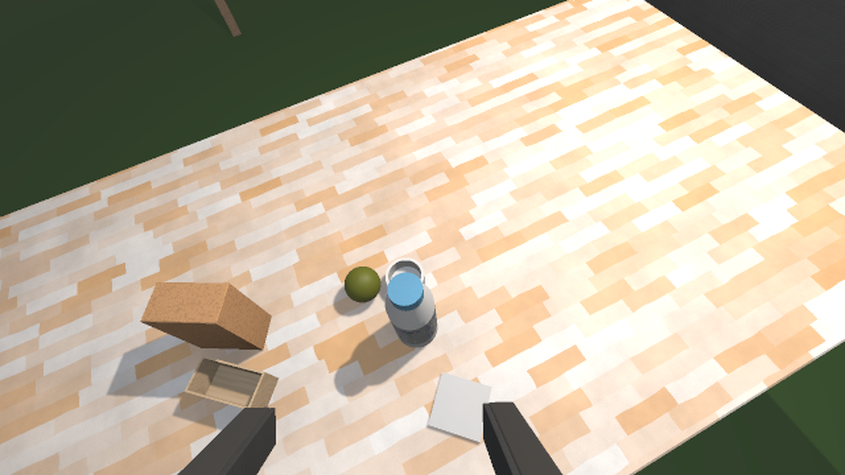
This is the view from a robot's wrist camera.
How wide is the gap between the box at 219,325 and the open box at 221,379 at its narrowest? approximately 0.6 in
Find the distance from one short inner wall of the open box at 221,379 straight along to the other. approximately 2.6 in
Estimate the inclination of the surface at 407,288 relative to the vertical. approximately 90 deg
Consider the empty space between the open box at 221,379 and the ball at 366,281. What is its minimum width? approximately 4.2 in
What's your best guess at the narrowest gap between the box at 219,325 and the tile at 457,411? approximately 7.5 in
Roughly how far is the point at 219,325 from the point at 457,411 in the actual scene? approximately 9.1 in
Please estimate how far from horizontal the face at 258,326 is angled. approximately 90 deg
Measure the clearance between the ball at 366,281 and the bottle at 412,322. approximately 1.2 in
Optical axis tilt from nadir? approximately 30 deg
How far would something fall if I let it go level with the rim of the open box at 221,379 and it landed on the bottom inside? approximately 1.2 in
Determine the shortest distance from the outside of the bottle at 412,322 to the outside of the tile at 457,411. approximately 1.3 in
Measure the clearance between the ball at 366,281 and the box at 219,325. approximately 3.5 in
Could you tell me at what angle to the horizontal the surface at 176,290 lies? approximately 0 deg
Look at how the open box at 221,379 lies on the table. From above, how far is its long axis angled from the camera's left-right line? approximately 14 deg
